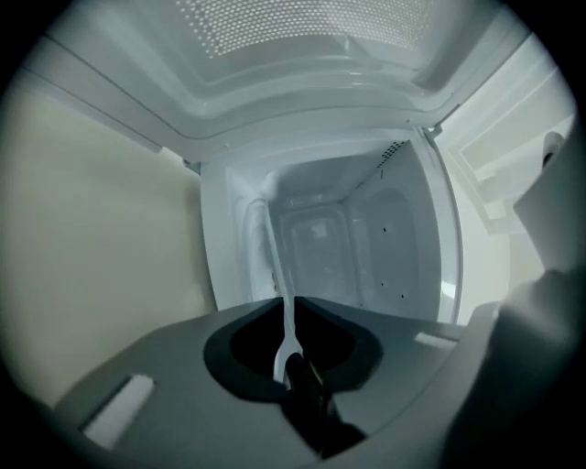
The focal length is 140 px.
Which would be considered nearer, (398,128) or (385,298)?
(398,128)

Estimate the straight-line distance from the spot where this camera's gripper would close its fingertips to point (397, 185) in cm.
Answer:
15.6

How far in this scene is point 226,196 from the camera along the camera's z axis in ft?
0.343

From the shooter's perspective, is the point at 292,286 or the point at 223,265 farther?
the point at 292,286

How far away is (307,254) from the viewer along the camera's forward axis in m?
0.356

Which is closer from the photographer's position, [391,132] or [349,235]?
[391,132]

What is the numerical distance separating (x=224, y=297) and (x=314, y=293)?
300mm

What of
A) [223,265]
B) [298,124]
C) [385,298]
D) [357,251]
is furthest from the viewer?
[357,251]

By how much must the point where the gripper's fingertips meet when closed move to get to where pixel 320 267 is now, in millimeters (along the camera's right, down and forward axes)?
(65, 41, 243)

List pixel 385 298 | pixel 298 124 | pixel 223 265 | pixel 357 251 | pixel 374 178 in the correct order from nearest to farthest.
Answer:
pixel 298 124 < pixel 223 265 < pixel 374 178 < pixel 385 298 < pixel 357 251

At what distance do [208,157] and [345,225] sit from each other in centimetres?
32.3

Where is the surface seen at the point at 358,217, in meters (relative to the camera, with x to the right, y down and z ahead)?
(0.145, -0.031, 0.284)

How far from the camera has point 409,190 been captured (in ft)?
0.373

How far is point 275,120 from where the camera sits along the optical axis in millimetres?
75

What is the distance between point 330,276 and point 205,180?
34.3 centimetres

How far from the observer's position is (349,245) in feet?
1.116

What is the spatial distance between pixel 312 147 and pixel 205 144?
82 millimetres

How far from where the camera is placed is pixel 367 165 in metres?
0.150

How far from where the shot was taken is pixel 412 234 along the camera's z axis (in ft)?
0.409

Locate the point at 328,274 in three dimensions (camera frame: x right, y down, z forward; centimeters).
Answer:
(9.6, 11.2, 35.0)

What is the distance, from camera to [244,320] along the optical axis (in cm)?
6.7

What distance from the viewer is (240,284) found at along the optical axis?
102 mm

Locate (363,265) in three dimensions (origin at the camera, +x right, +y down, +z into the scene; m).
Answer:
(0.168, 0.079, 0.302)

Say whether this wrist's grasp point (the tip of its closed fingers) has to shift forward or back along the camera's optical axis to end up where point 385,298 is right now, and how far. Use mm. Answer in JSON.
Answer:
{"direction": "forward", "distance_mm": 103}

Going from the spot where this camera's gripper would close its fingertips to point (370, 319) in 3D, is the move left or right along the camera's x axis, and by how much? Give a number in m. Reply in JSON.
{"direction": "right", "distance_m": 0.036}

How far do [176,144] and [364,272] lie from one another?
37.4cm
